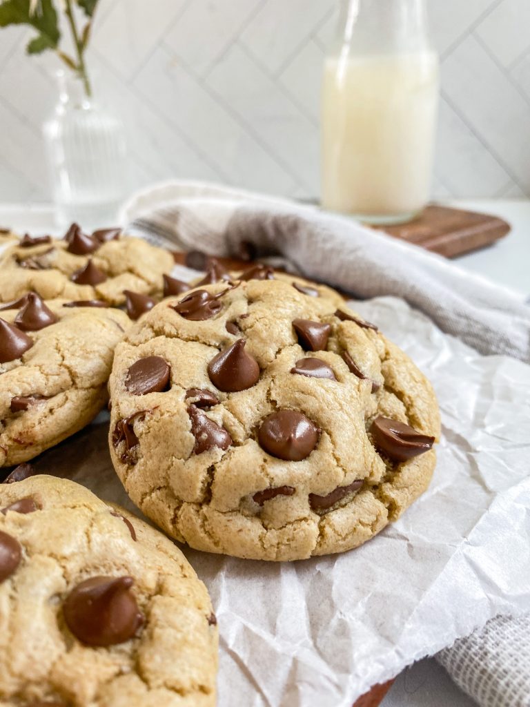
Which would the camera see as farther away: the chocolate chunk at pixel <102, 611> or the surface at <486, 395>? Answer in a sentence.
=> It's the surface at <486, 395>.
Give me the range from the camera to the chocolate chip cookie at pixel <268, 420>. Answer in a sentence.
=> The depth is 21.2 centimeters.
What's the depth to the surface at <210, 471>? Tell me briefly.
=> Depth: 21.0 centimeters.
